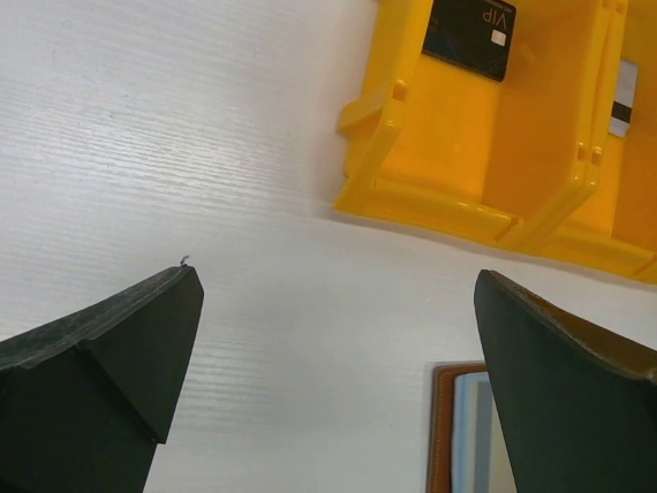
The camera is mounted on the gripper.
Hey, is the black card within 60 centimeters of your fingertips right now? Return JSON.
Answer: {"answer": true}
